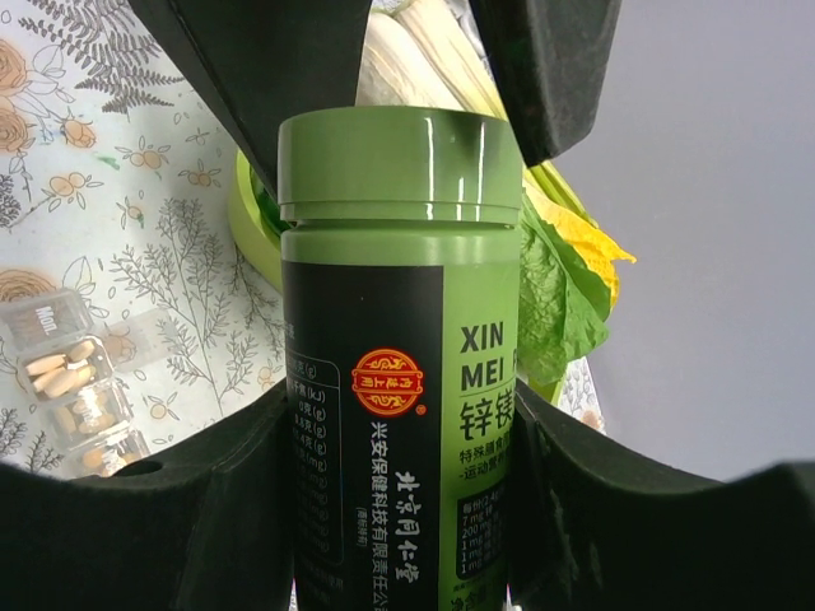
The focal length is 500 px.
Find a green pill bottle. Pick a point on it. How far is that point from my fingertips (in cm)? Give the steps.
Where the fingertips would meet: at (403, 375), depth ~ 14.9 cm
Green pill bottle: at (400, 197), depth ~ 8.1 cm
Forward = object depth - fingertip depth = 8.1 - 14.9 = -6.8 cm
Right of the fingertips ~ 0.0 cm
Down from the fingertips ~ -3.7 cm
Straight-line distance = sqrt(forward**2 + right**2 + down**2) = sqrt((-6.8)**2 + 0.0**2 + (-3.7)**2) = 7.7 cm
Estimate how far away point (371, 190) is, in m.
0.081
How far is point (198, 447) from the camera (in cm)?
8.5
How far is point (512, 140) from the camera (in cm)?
9.1
